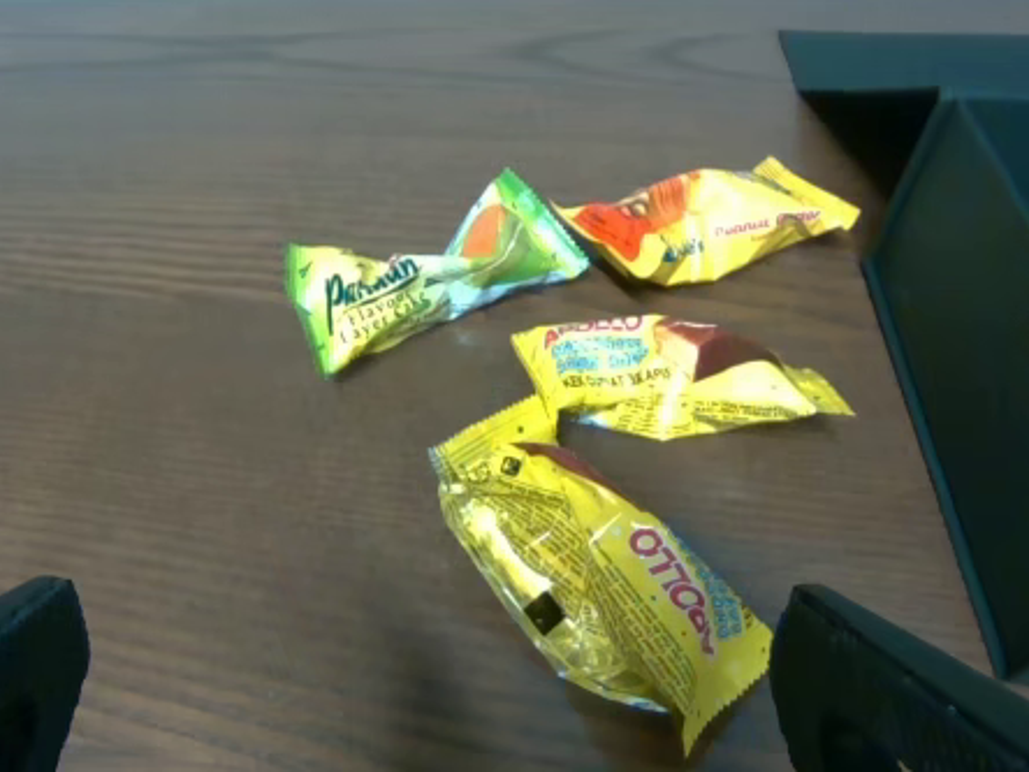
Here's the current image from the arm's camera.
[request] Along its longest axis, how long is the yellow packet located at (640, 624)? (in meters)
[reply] 0.105m.
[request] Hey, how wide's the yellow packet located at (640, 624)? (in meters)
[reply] 0.049m.
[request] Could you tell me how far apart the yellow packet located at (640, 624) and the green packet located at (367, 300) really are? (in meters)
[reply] 0.154m.
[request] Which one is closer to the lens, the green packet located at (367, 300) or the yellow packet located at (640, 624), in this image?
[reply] The yellow packet.
